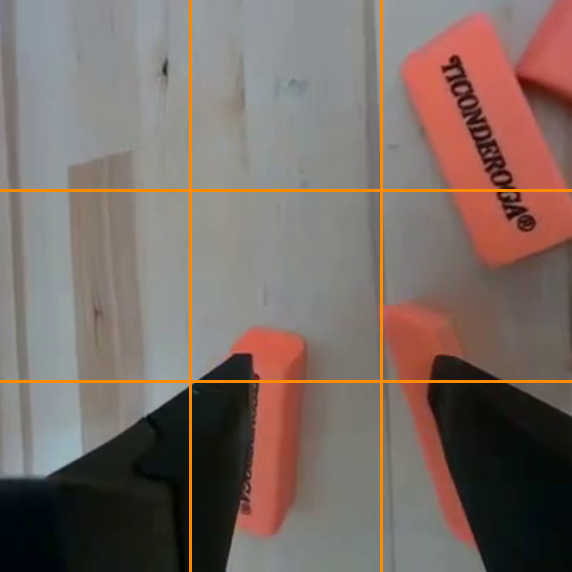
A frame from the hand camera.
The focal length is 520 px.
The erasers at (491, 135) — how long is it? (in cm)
About 5.5 centimetres.

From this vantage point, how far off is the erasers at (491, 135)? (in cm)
About 11.3 centimetres.

